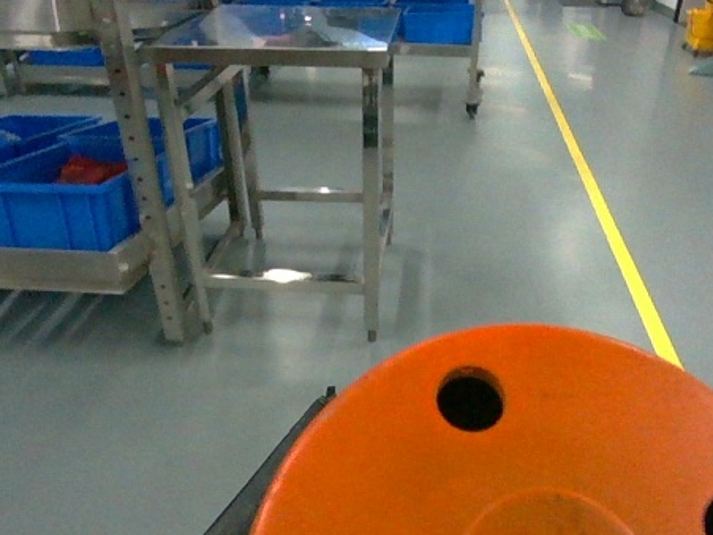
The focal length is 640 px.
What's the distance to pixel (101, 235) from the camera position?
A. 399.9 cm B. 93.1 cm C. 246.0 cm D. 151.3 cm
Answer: D.
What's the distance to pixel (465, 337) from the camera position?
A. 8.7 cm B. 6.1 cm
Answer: A.
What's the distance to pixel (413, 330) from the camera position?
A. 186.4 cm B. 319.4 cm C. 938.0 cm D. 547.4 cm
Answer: A.
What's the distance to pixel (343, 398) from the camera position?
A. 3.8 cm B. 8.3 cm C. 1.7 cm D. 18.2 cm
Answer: B.
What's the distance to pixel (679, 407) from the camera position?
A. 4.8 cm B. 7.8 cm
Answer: B.
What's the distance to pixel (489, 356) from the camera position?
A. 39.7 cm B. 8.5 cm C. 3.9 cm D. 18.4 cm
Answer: B.
